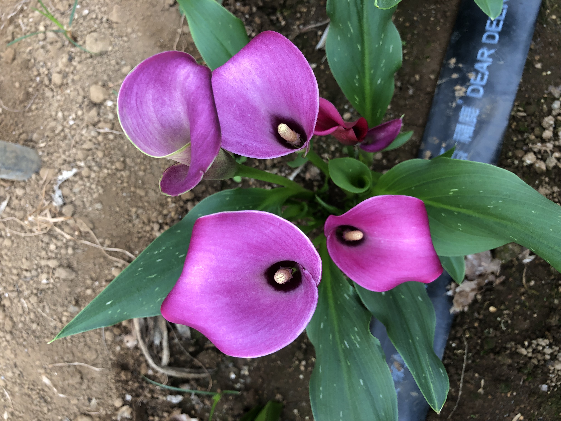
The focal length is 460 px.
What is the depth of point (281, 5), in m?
0.388
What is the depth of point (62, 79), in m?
0.378
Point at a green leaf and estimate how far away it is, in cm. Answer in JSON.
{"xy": [162, 264], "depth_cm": 27.6}
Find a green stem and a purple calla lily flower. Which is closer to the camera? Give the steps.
Green stem: at (266, 177), depth ≈ 29.3 cm
Purple calla lily flower: at (247, 282), depth ≈ 22.3 cm
Depths: 22.3 < 29.3
Answer: purple calla lily flower
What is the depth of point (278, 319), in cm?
21.9
